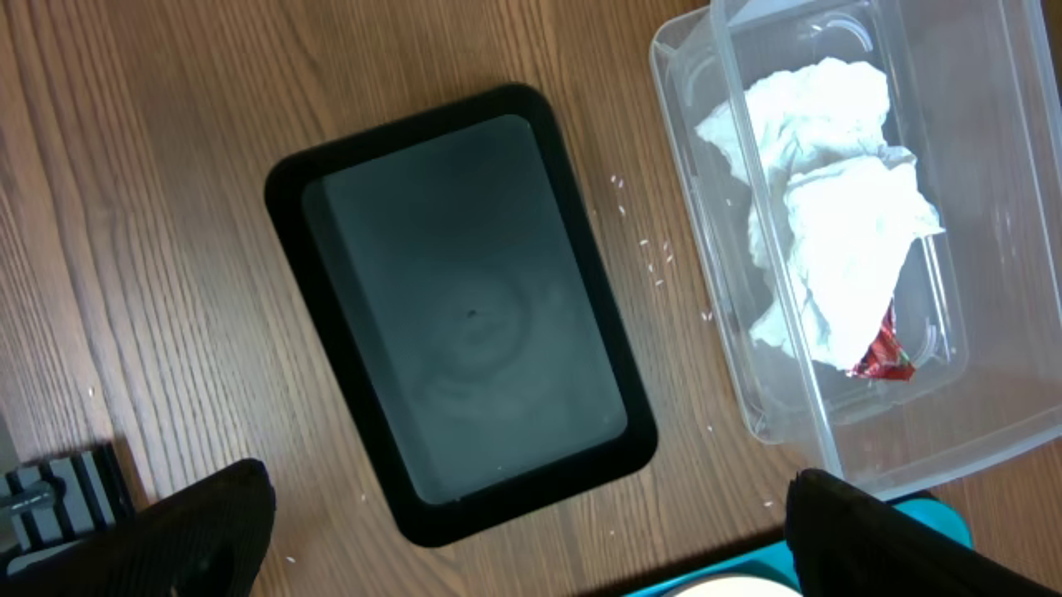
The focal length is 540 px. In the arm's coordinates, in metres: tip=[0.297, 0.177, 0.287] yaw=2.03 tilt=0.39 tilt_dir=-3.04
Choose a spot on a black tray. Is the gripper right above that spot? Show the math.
Black tray: pixel (465, 315)
Where the gripper would land: (472, 309)
Error right in the picture: about -0.004 m
Error up in the picture: about -0.004 m
Picture right, in the arm's axes = (cos(yaw), sin(yaw)) = (cos(2.03), sin(2.03)) = (-0.443, 0.896)
Picture up, in the arm's axes = (-sin(yaw), cos(yaw)) = (-0.896, -0.443)
Move = error right * picture right + error up * picture up = -0.004 * (-0.443, 0.896) + (-0.004) * (-0.896, -0.443) = (0.005, -0.002) m
New position = tip + move = (0.297, 0.177) + (0.005, -0.002) = (0.302, 0.175) m
Length of the move = sqrt(0.005^2 + (-0.002)^2) = 0.005 m
Lined up (within 0.02 m)? 0.005 < 0.02, so yes
